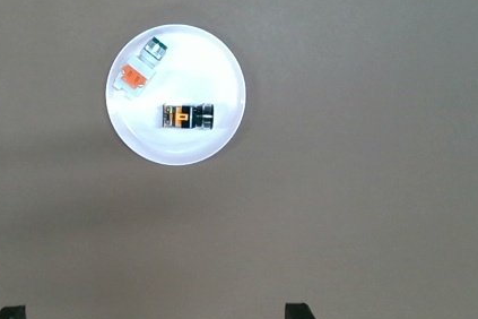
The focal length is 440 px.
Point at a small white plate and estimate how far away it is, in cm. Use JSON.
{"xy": [198, 71], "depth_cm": 58.3}
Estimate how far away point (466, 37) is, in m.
0.564
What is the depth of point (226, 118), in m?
0.589
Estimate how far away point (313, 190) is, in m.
0.607
